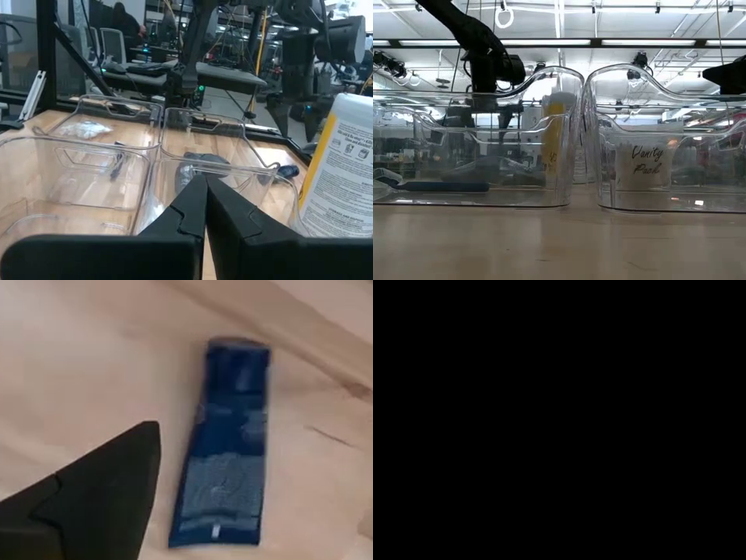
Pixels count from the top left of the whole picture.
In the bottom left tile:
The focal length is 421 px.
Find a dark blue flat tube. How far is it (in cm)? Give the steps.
Location: (224, 442)
Edge pixels: (189, 442), (264, 448)
Size in pixels = sqrt((264 - 189)**2 + (448 - 442)**2) = 75 px
Actual size ~ 3.3 cm
Depth = focal length * actual size / size in pixels = 421 * 3.3 / 75 = 18.5 cm
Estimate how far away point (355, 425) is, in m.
0.21
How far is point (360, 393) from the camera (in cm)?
21.1
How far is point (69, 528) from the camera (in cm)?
6.0
